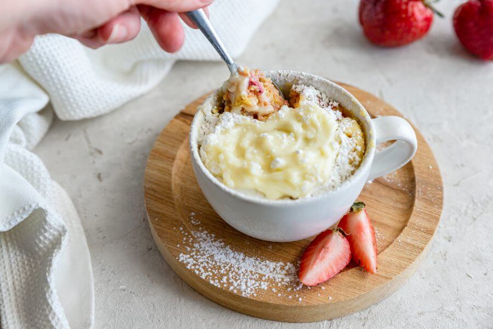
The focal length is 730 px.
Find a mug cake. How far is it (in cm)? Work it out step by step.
Location: (277, 138)
Edges: (202, 125), (363, 154)
Size in the image = √((363 − 202)² + (154 − 125)²) = 164 px
True size ≈ 9.2 cm
Distance = focal length × true size / size in the image = 730 × 9.2 / 164 = 41.0 cm
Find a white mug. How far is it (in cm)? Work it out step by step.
Location: (309, 207)
Edges: (216, 210), (411, 128)
Size in the image = √((411 − 216)² + (210 − 128)²) = 212 px
True size ≈ 11.9 cm
Distance = focal length × true size / size in the image = 730 × 11.9 / 212 = 41.0 cm
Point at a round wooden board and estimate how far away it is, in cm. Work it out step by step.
Location: (332, 298)
Edges: (148, 215), (431, 239)
Size in the image = √((431 − 148)² + (239 − 215)²) = 284 px
True size ≈ 17.3 cm
Distance = focal length × true size / size in the image = 730 × 17.3 / 284 = 44.5 cm
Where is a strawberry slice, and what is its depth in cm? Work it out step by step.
Location: (360, 237)
Edges: (353, 204), (370, 272)
Size in the image = √((370 − 353)² + (272 − 204)²) = 70 px
True size ≈ 4.1 cm
Distance = focal length × true size / size in the image = 730 × 4.1 / 70 = 42.8 cm
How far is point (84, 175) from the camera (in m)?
0.504
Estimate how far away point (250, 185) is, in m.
0.395
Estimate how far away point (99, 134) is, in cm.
53.4
